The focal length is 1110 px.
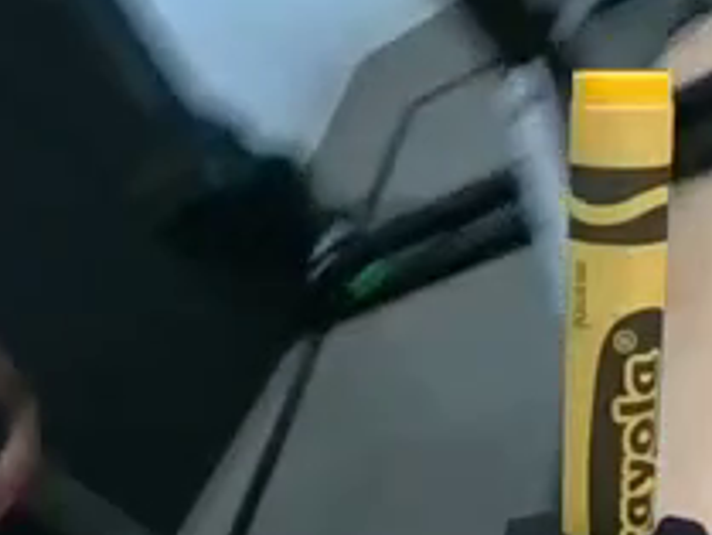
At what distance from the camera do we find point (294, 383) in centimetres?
268.2

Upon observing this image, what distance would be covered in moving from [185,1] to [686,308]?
2.63 meters

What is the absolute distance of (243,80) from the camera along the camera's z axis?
314.2cm

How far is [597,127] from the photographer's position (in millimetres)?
88

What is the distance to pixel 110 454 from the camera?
7.863ft

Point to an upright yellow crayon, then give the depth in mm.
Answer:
[614,352], 91 mm

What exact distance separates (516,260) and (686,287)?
0.504ft

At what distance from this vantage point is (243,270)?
0.77 meters

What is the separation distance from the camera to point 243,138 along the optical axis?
0.75m

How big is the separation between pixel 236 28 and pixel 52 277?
102.9cm

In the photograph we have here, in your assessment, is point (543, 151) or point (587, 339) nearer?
point (587, 339)

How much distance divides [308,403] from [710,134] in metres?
2.05

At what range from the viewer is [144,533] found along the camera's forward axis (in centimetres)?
240.6

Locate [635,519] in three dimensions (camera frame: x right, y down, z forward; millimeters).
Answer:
(25, 22, 93)

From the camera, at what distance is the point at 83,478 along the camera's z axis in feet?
7.70

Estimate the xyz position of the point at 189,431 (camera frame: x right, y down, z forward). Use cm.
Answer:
(-36.4, 37.1, 253.6)
